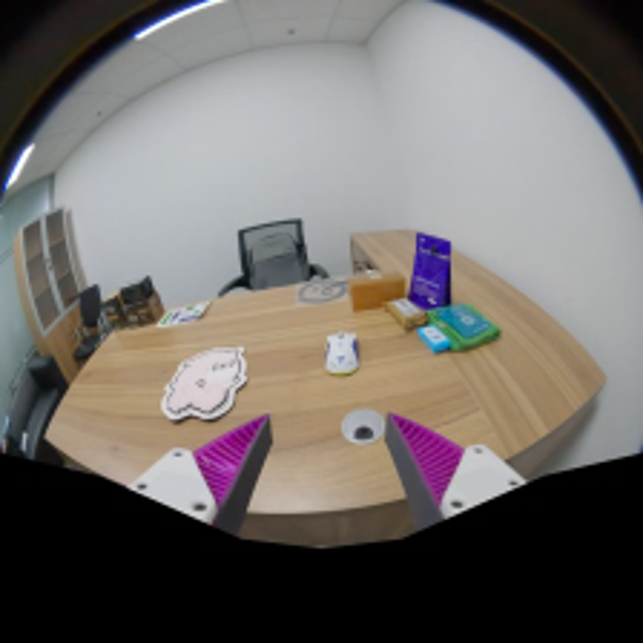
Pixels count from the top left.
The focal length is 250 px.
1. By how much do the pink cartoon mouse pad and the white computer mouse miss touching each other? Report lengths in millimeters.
162
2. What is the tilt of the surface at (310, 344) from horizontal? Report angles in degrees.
0
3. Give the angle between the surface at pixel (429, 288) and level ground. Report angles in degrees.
79
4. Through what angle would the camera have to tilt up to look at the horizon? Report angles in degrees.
30
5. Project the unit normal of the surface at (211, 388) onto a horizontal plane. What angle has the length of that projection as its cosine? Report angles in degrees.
81
